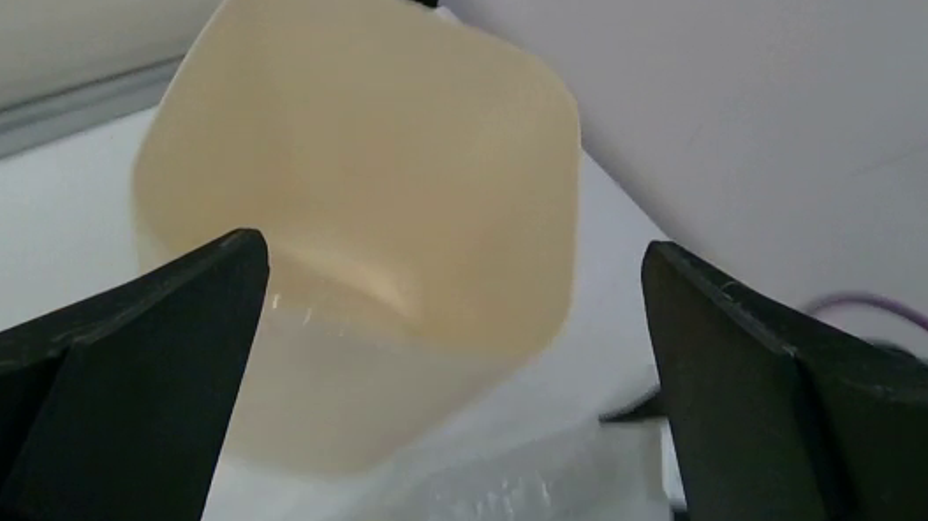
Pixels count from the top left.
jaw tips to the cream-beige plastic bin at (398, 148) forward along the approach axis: 23.7 cm
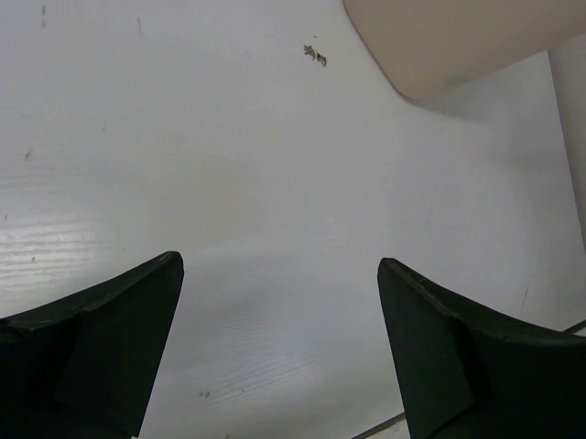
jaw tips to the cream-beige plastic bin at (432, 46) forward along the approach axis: 29.1 cm
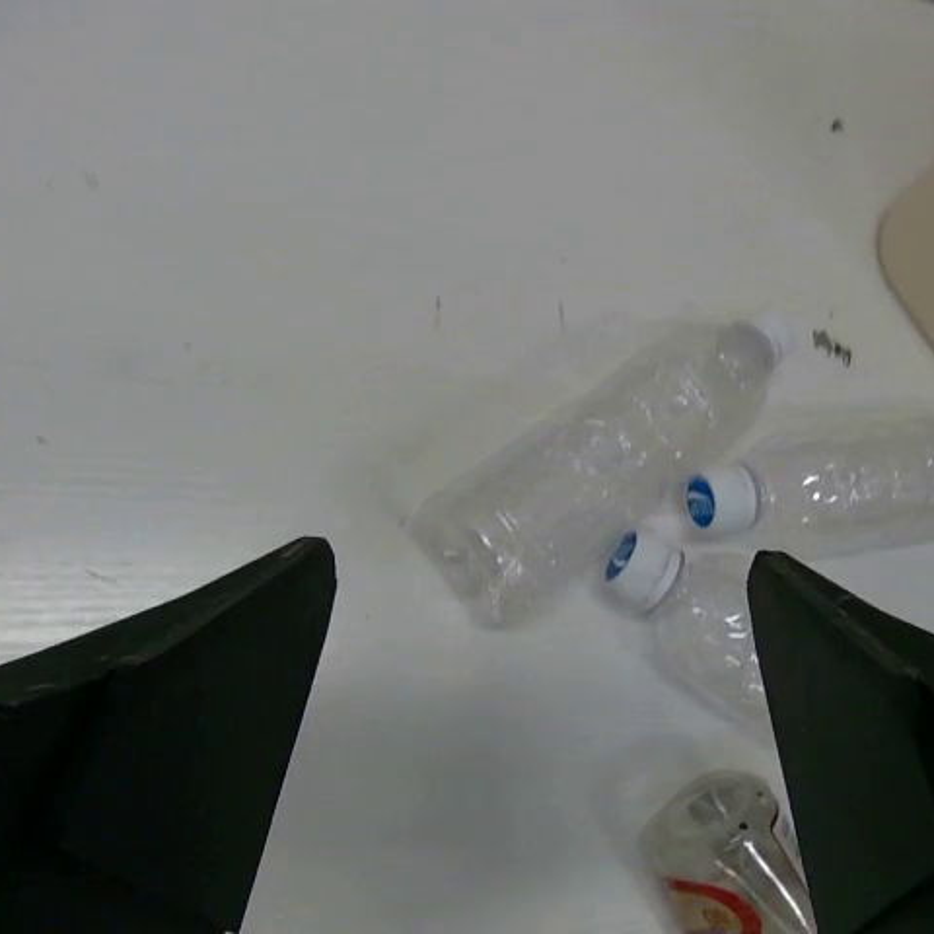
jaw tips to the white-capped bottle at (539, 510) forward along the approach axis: 13.2 cm
